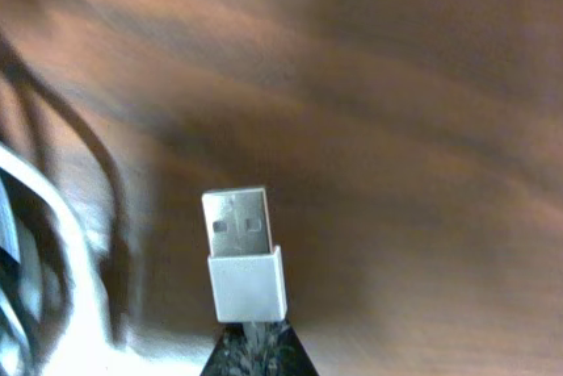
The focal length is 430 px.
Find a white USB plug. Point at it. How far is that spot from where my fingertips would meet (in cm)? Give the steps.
Where the fingertips would meet: at (249, 369), depth ≈ 9.5 cm
White USB plug: at (244, 259), depth ≈ 8.5 cm
Ahead = object depth − fingertip depth = 8.5 − 9.5 = -1.0 cm
Right of the fingertips ≈ -0.1 cm
Down from the fingertips ≈ -2.5 cm
Straight-line distance = √(ahead² + right² + down²) = √((-1.0)² + (-0.1)² + (-2.5)²) = 2.7 cm
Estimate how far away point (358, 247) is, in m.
0.101
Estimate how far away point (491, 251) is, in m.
0.103
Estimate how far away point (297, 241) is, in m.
0.100
